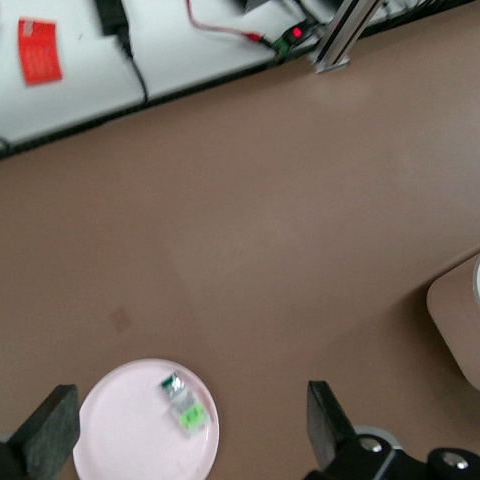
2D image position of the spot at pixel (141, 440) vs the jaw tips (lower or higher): lower
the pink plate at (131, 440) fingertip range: 41 centimeters
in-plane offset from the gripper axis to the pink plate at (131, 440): left: 11 centimeters, then down: 22 centimeters
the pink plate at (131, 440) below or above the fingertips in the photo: below
